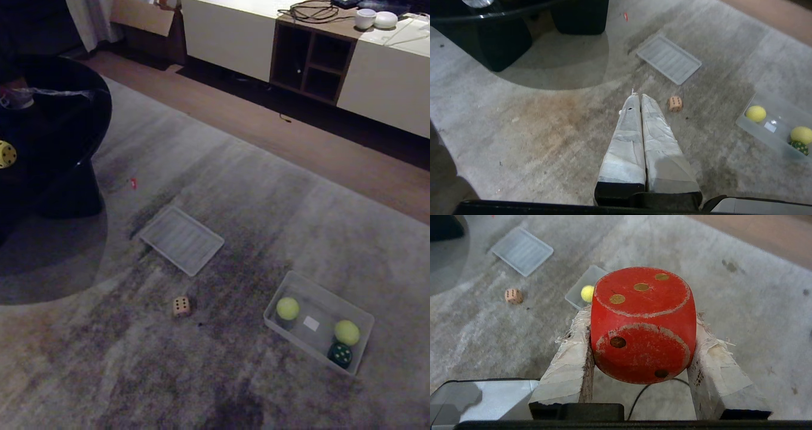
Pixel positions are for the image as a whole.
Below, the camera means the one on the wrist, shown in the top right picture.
The estimated width of the tan die located at (675, 103) is 61 millimetres.
The tan die located at (675, 103) is at a depth of 775 millimetres.
